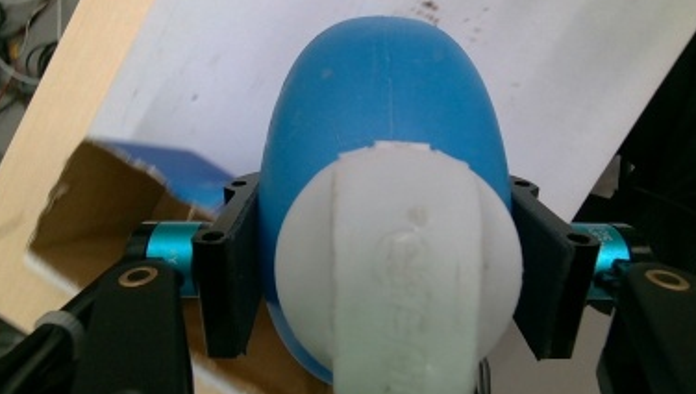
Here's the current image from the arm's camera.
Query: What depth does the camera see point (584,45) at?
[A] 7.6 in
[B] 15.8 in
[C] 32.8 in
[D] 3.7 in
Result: B
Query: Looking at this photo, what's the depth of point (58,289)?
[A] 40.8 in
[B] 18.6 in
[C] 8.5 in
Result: B
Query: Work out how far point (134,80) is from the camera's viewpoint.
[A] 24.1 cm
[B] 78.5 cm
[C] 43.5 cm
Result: C
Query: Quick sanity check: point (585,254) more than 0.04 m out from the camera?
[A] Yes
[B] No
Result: A
